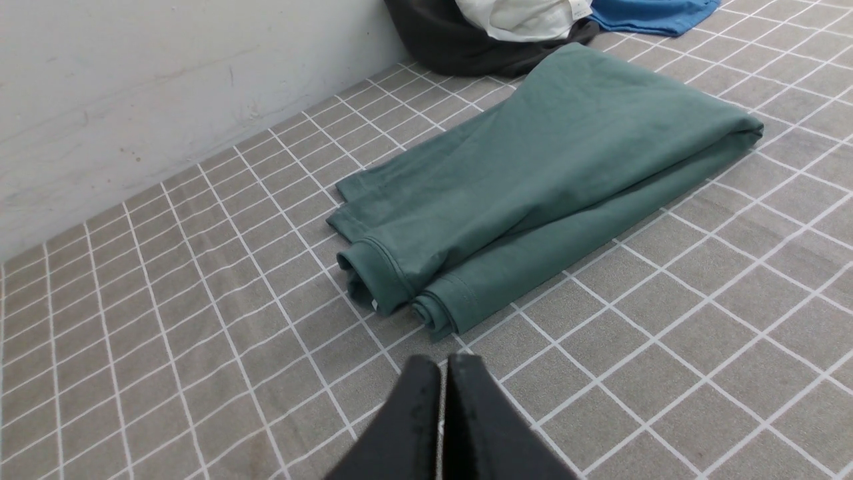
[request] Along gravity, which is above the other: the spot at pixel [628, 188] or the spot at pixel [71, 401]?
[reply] The spot at pixel [628, 188]
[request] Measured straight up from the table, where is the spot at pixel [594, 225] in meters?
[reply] 0.021 meters
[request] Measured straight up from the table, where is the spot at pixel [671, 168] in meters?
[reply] 0.020 meters
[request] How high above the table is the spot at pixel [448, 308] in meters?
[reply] 0.034 meters
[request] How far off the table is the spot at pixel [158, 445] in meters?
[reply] 0.000 meters
